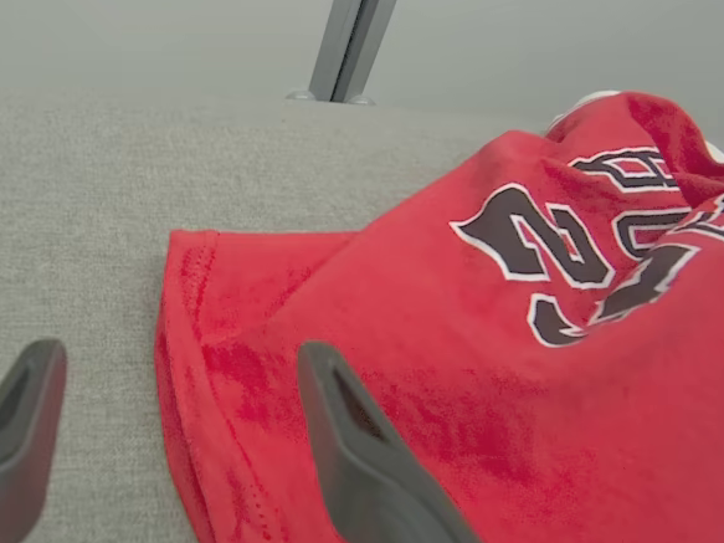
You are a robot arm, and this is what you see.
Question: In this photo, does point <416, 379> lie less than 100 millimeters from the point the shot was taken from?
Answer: no

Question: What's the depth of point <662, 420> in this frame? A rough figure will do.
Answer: Around 204 millimeters.

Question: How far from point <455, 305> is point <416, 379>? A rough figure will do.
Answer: 36 millimeters or so.

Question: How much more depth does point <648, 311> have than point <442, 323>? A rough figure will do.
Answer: Approximately 31 millimeters.

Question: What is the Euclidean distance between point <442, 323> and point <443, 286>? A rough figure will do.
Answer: 20 millimeters

